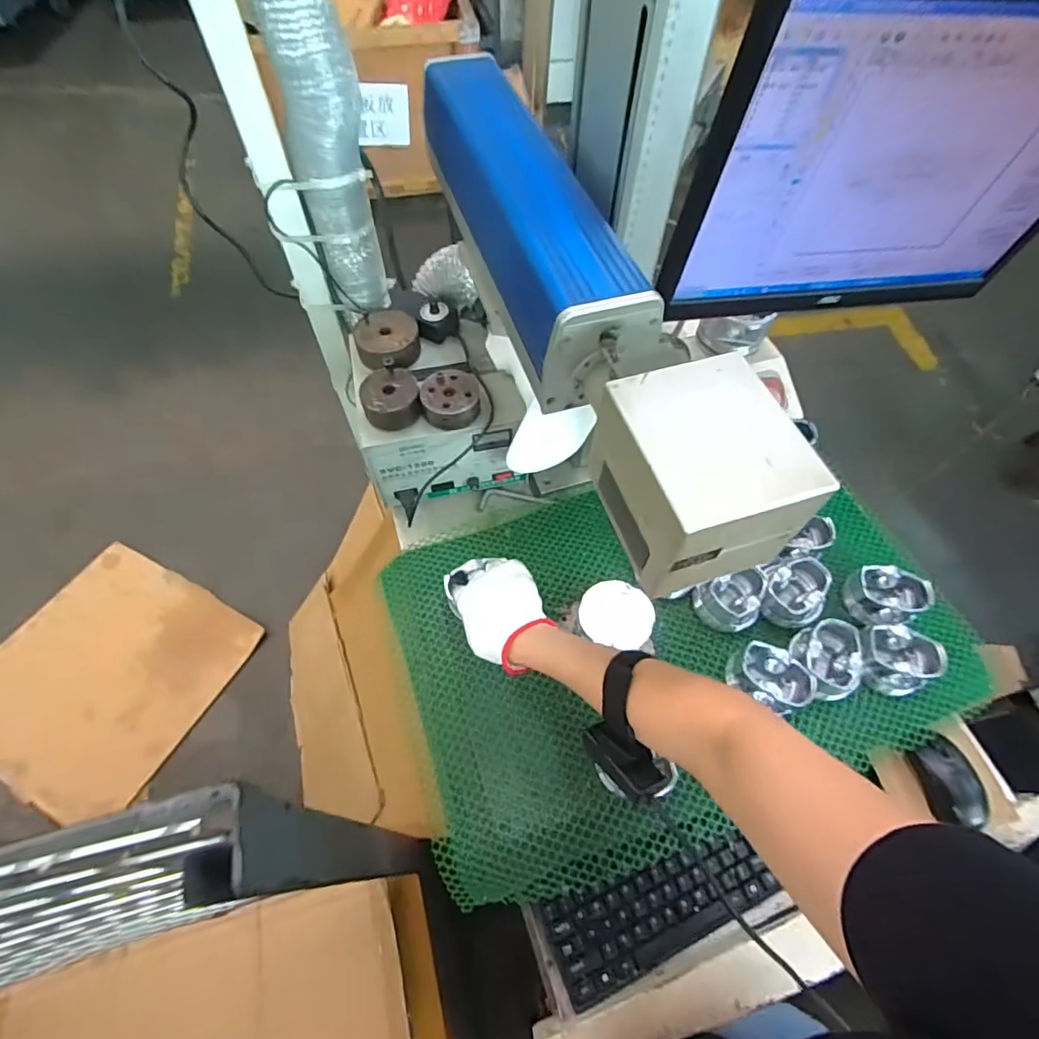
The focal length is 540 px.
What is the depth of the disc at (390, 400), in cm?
66.1
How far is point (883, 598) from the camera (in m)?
0.66
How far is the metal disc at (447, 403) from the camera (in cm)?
66.5
